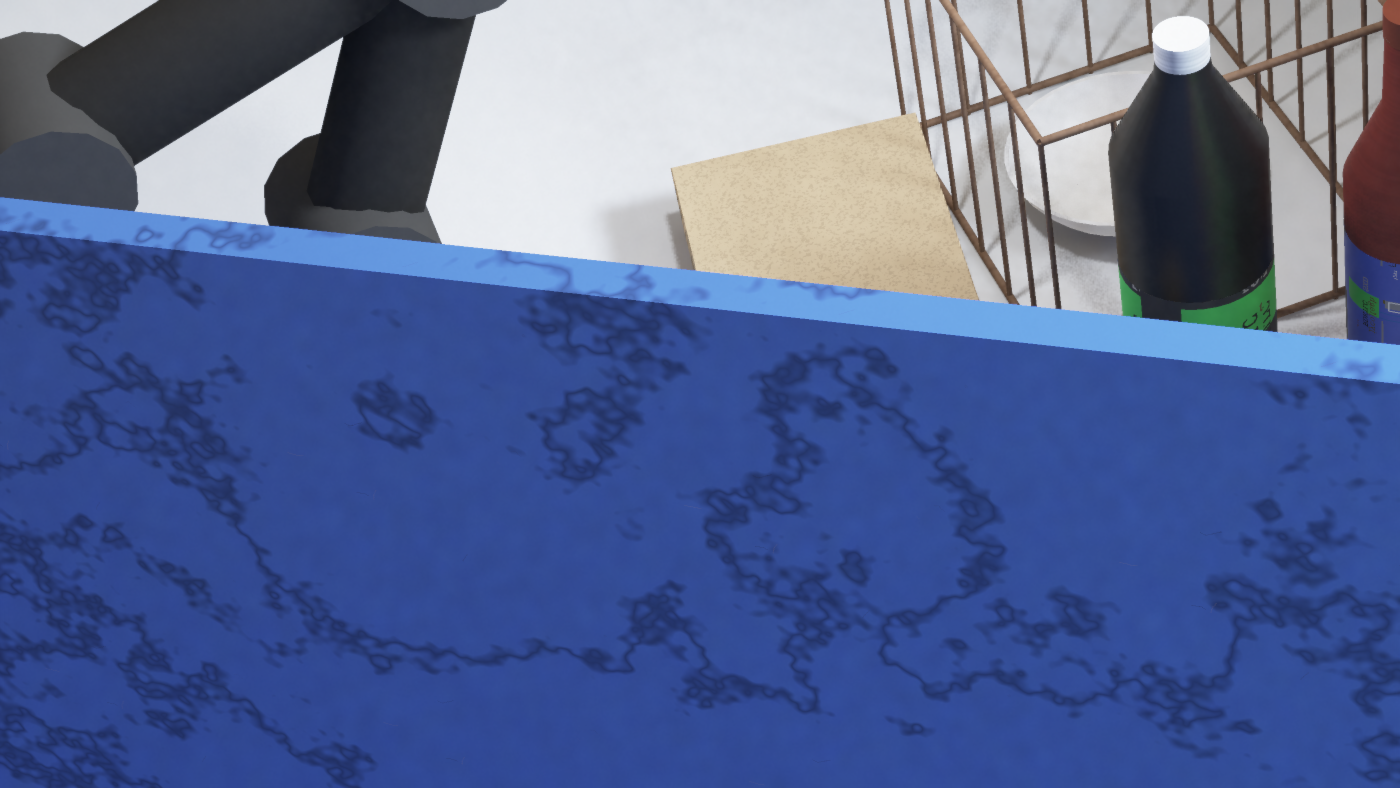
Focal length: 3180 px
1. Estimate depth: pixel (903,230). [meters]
approx. 2.01 metres
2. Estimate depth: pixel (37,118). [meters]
approx. 1.82 metres
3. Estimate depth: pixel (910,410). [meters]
approx. 1.25 metres
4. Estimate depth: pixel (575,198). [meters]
approx. 2.17 metres
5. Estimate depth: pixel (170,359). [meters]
approx. 1.38 metres
